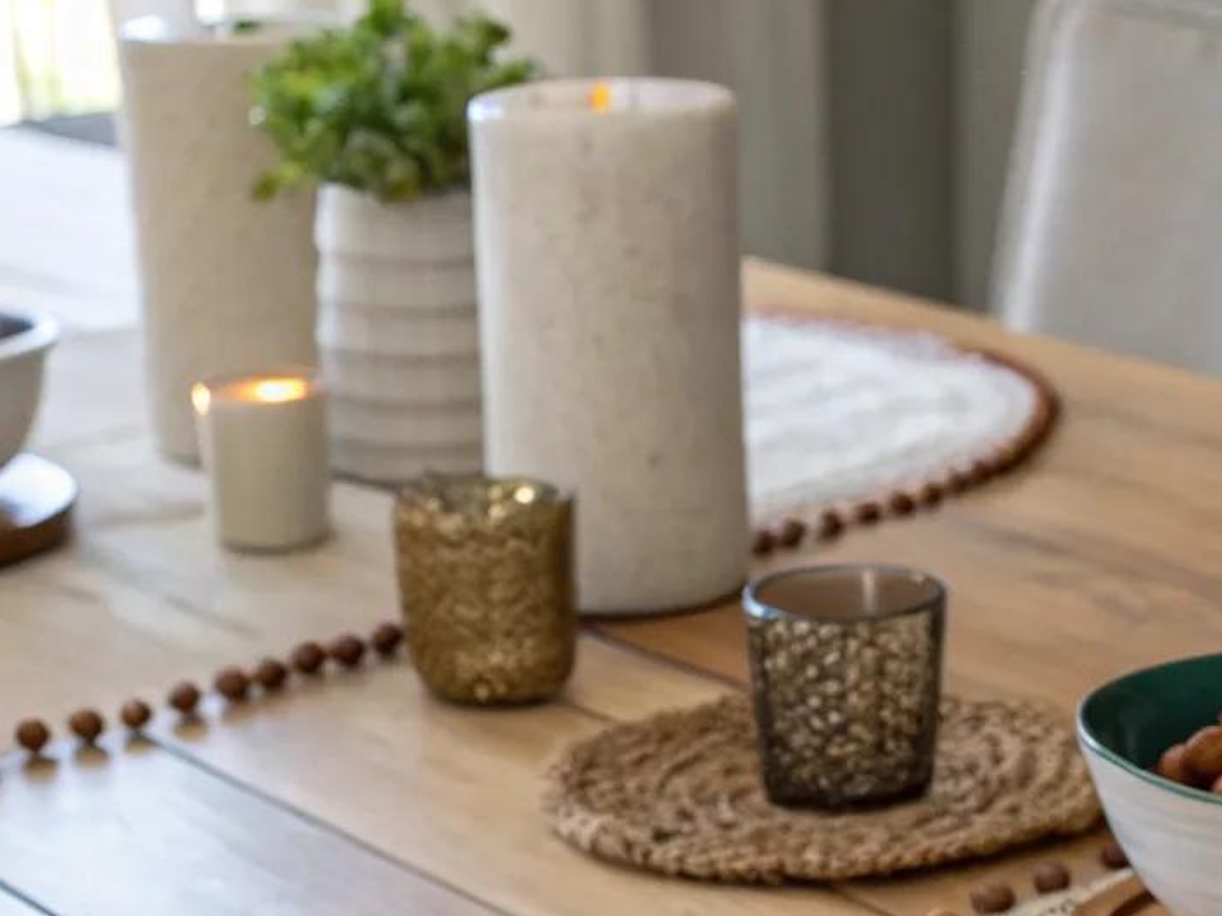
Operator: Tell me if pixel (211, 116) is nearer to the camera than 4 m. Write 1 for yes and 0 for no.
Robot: 1
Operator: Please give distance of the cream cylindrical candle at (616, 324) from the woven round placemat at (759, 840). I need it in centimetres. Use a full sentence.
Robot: The actual distance between the cream cylindrical candle at (616, 324) and the woven round placemat at (759, 840) is close to 30.8 cm.
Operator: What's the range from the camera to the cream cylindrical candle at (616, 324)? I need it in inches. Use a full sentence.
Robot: The distance between the lens and the cream cylindrical candle at (616, 324) is 69.6 in.
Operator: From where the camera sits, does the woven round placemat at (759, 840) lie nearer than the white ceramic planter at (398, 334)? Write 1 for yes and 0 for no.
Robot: 1
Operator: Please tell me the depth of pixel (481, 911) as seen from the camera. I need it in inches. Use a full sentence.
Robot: Pixel (481, 911) sits 59.8 in from the camera.
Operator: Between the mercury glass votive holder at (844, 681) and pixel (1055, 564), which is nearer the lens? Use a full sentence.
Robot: Looking at pixel (1055, 564) and the mercury glass votive holder at (844, 681), what sits nearer the lens is the mercury glass votive holder at (844, 681).
